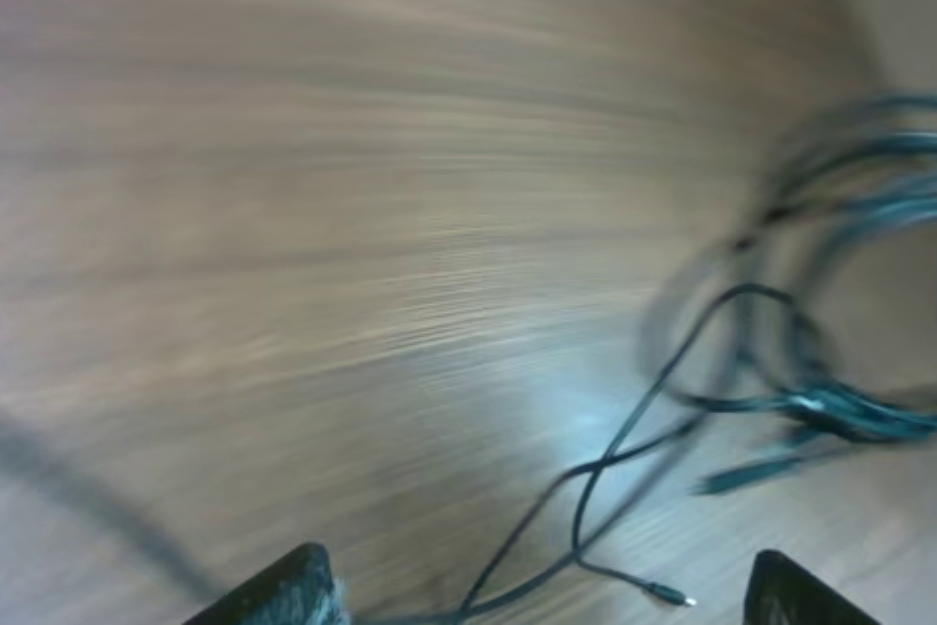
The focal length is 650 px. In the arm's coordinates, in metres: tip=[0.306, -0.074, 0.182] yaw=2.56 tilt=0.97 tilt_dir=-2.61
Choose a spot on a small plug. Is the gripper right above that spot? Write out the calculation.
Small plug: at (658, 590)
Where the gripper would land: (262, 590)
Gap right in the picture ≈ 0.216 m
Gap up in the picture ≈ 0.006 m
Picture right, in the arm's axes = (cos(yaw), sin(yaw)) = (cos(2.56), sin(2.56)) = (-0.836, 0.549)
Picture up, in the arm's axes = (-sin(yaw), cos(yaw)) = (-0.549, -0.836)
Move = gap right * picture right + gap up * picture up = 0.216 * (-0.836, 0.549) + 0.006 * (-0.549, -0.836) = (-0.184, 0.114) m
New position = tip + move = (0.306, -0.074) + (-0.184, 0.114) = (0.122, 0.040) m
Distance to move = sqrt((-0.184)^2 + 0.114^2) = 0.216 m
Lined up (within 0.02 m)? 0.216 >= 0.02, so no
